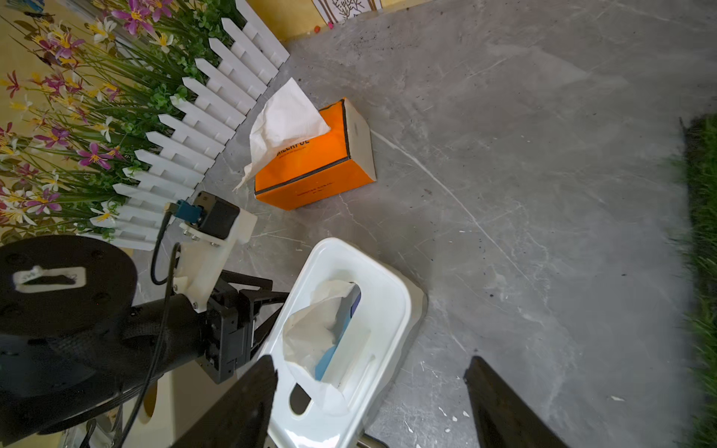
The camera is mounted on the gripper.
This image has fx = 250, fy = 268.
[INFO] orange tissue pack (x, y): (310, 170)
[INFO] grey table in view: yes
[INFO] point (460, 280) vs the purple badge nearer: not in frame
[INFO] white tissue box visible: yes
